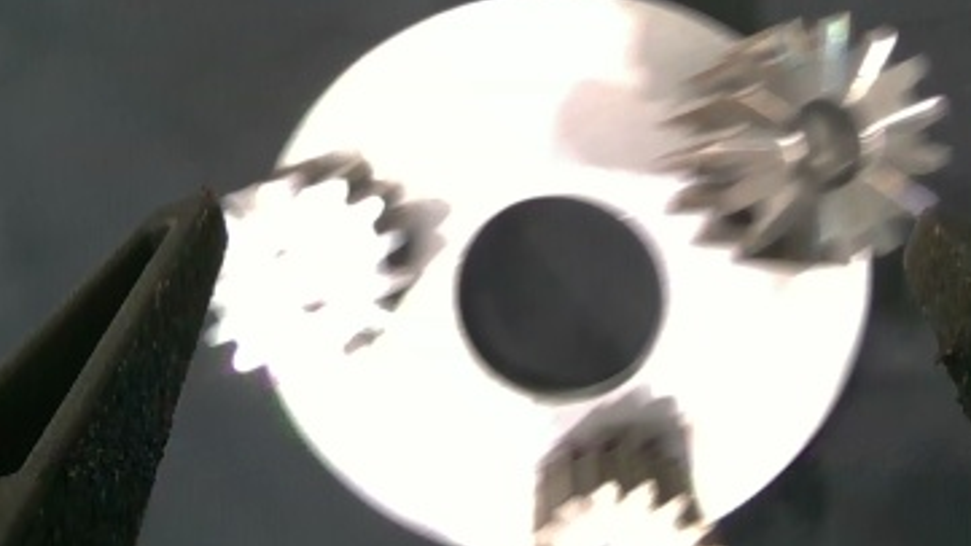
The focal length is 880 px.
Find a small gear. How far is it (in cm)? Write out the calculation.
Location: (808, 122)
Opposite edges: (801, 257), (814, 29)
Size in pixels = √((814 - 801)² + (257 - 29)²) = 228 px
Actual size ≈ 4.0 cm
Depth = focal length × actual size / size in pixels = 880 × 4.0 / 228 = 15.4 cm
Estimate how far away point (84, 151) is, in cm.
20.5
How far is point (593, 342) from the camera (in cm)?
20.9
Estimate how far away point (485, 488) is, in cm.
21.6
